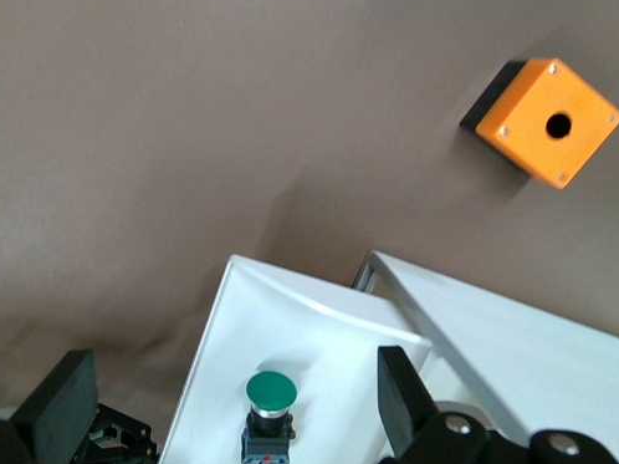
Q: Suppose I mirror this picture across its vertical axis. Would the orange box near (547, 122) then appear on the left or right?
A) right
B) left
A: B
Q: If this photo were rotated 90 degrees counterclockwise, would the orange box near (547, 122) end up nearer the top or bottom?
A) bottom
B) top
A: B
